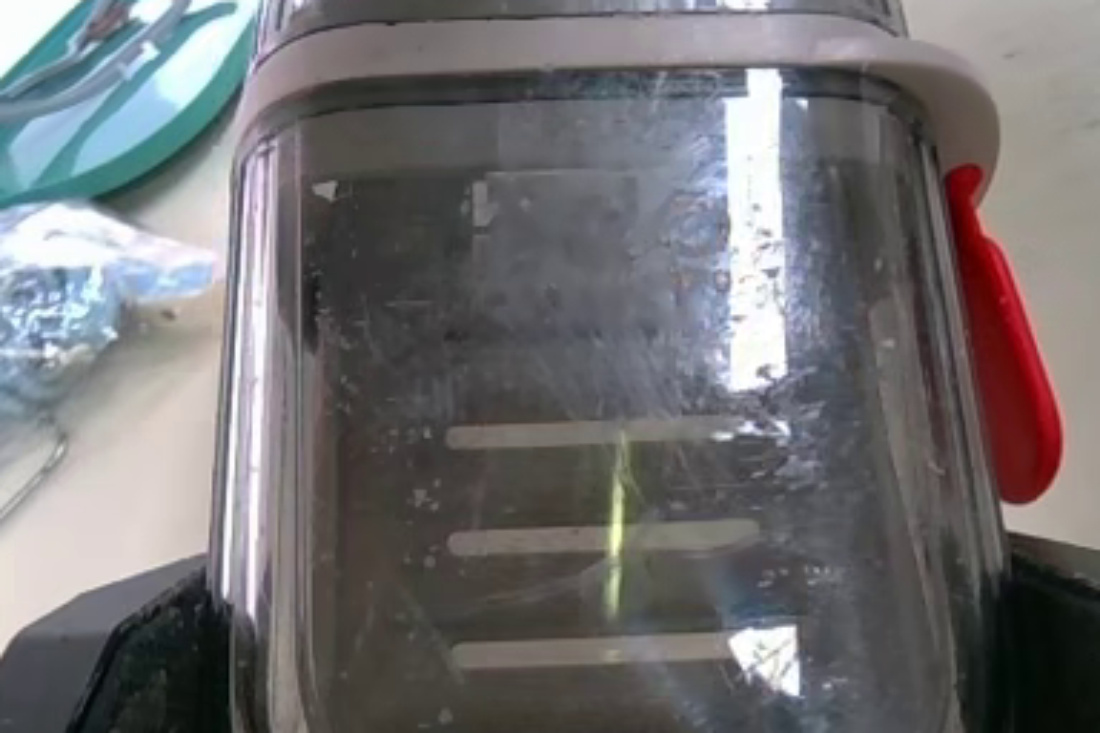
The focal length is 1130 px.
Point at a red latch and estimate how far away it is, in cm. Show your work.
Location: (1001, 342)
Edge pixels: (974, 170), (1038, 496)
Size in pixels = √((1038 − 974)² + (496 − 170)²) = 332 px
Real size ≈ 3.1 cm
Depth = focal length × real size / size in pixels = 1130 × 3.1 / 332 = 10.6 cm
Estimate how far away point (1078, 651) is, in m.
0.081
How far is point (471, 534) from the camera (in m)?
0.085
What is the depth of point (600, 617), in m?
0.083
